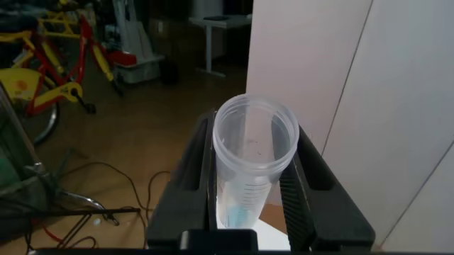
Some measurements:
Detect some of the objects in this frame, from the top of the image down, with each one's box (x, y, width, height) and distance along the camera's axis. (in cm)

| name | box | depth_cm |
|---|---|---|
| red and yellow bicycle | [0, 12, 122, 132] | 169.2 |
| white table | [189, 15, 63, 62] | 291.4 |
| black cable | [0, 197, 40, 57] | 117.7 |
| white table | [216, 210, 74, 41] | 43.5 |
| black cable | [56, 215, 36, 34] | 125.6 |

